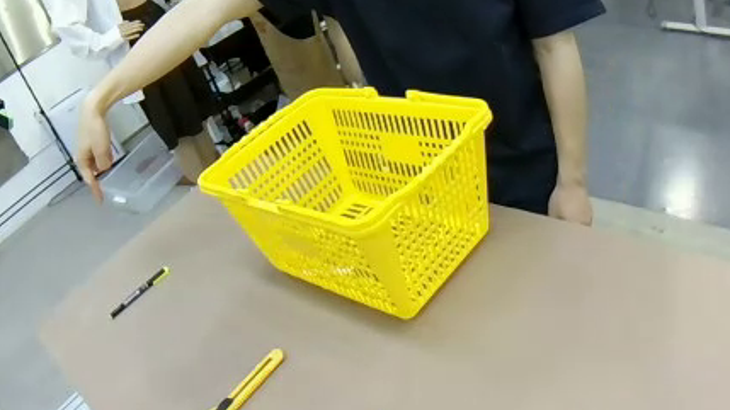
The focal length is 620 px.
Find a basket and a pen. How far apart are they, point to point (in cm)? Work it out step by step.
Basket: at (354, 187), depth ≈ 99.7 cm
Pen: at (162, 273), depth ≈ 104.3 cm
Difference in the image plane ≈ 37.4 cm
Depth difference = 104.3 - 99.7 = 4.6 cm
Straight-line distance = √(difference in the image plane² + depth difference²) = √(37.4² + 4.6²) = 37.7 cm
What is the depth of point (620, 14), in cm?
349.4
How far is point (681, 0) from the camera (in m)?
3.42
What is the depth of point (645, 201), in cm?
217.6
